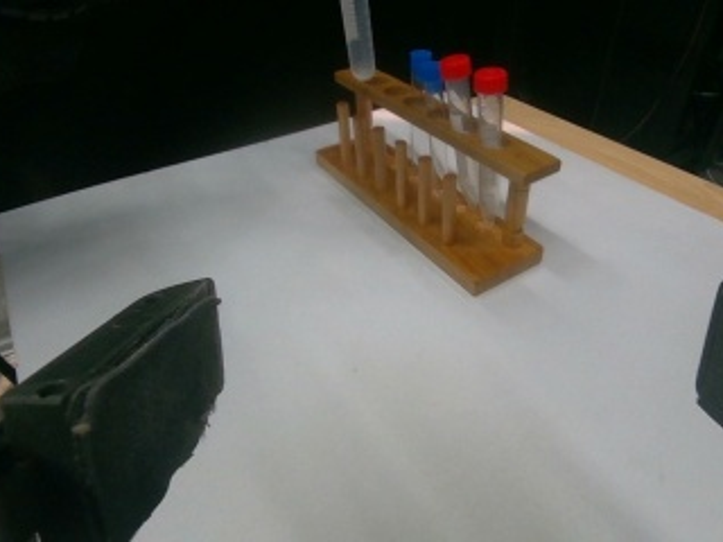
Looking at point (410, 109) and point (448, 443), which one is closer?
point (448, 443)

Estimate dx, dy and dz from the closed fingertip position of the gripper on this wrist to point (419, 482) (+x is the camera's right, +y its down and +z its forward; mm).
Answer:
(9, 97, 128)

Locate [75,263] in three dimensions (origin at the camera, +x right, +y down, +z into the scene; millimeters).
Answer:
(-218, -6, 399)

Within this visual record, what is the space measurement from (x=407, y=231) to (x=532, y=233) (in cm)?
10.2

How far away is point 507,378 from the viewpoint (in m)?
0.282

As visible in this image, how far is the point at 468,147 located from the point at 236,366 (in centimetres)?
20.8

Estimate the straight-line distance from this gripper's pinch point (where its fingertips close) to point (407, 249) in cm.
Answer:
27.2

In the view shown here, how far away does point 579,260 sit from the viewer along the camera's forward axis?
35.9 centimetres

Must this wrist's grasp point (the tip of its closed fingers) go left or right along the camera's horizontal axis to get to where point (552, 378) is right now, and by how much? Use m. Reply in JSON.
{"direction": "right", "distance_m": 0.093}

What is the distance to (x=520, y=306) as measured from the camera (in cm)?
32.7

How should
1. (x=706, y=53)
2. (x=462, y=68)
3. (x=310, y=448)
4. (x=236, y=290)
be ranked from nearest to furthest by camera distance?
(x=310, y=448) < (x=462, y=68) < (x=236, y=290) < (x=706, y=53)

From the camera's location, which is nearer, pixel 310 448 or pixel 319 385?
pixel 310 448

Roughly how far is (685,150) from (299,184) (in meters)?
1.510

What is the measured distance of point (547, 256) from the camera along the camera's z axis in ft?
1.201

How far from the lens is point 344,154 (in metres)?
0.464

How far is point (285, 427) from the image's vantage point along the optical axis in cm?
26.9

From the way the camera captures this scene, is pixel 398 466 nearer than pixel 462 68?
Yes

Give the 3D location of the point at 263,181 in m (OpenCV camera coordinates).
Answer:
(-0.092, -0.085, 0.477)

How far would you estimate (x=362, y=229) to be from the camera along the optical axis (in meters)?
0.406

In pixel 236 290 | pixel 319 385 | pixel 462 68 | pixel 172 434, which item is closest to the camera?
pixel 172 434

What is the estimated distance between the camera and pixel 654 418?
0.253 metres

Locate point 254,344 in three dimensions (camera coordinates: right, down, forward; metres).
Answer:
(-0.067, 0.046, 0.318)

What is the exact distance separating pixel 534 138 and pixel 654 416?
352 millimetres

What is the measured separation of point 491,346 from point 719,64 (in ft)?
4.977

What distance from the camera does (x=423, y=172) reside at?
0.351 meters

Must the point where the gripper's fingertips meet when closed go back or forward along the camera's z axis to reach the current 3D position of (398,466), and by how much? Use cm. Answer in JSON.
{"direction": "forward", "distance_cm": 13.5}

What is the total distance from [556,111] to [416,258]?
1.353m
